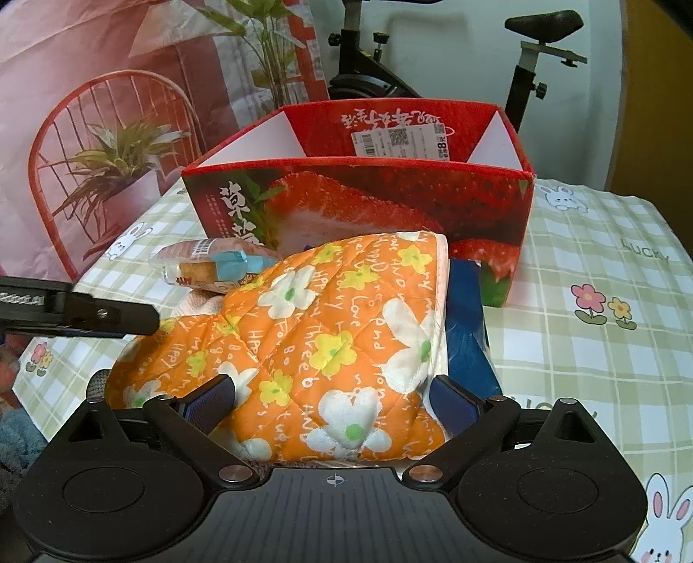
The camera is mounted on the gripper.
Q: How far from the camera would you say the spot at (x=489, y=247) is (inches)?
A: Maybe 8.6 in.
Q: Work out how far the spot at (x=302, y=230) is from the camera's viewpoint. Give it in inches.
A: Roughly 10.9 in.
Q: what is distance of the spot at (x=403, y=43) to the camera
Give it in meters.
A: About 0.955 m.
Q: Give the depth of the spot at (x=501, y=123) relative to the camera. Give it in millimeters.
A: Estimated at 275 mm.
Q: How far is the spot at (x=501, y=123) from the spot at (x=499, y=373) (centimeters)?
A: Best guess: 26.1 cm.
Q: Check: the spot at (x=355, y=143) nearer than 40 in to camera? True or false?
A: True
